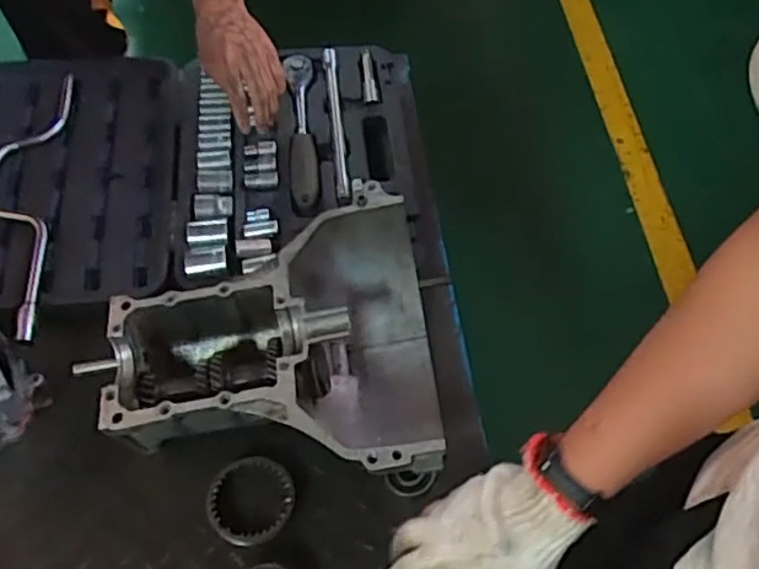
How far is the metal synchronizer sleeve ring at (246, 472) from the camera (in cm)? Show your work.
Opposite edges: (250, 456), (250, 547)
Physical size ≈ 8.7 cm
Size in the image = 547 − 456 = 91 px
Focal length ≈ 710 px
Depth = focal length × physical size / size in the image = 710 × 8.7 / 91 = 67.9 cm
